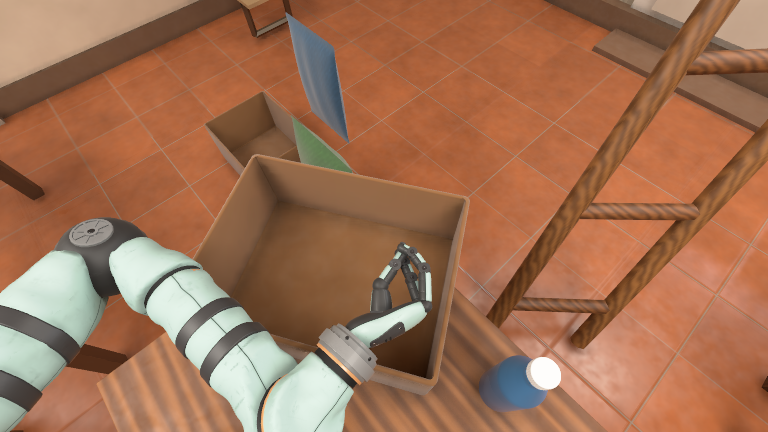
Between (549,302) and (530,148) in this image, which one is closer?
(549,302)

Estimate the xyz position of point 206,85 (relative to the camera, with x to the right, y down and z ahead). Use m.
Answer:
(-0.973, -0.716, 1.976)

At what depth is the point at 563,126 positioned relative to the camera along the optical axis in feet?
5.745

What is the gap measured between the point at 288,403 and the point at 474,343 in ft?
1.340

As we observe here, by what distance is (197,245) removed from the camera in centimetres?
148.0

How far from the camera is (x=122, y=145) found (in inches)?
69.69

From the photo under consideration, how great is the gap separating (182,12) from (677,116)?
2751 millimetres

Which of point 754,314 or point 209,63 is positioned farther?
point 209,63

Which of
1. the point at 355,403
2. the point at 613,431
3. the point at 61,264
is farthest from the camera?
the point at 613,431

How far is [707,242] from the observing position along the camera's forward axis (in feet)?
4.667

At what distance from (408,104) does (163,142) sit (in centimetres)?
123.2

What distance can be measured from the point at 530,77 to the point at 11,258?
252.8 centimetres

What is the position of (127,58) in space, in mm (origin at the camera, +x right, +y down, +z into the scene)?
(-1490, -915, 2094)

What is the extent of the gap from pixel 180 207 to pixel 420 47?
5.042 feet

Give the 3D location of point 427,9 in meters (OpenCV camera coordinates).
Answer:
(0.275, -1.307, 2.281)

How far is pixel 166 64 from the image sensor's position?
2077 millimetres

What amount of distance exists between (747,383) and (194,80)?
271.0cm

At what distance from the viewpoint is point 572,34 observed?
2.111 meters

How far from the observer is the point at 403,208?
67.6cm

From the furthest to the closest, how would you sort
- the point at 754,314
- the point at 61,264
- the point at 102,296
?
the point at 754,314 → the point at 102,296 → the point at 61,264

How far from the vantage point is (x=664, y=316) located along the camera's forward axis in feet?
4.211

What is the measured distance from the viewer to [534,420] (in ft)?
1.883

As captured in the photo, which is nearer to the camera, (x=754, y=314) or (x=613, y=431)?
(x=613, y=431)
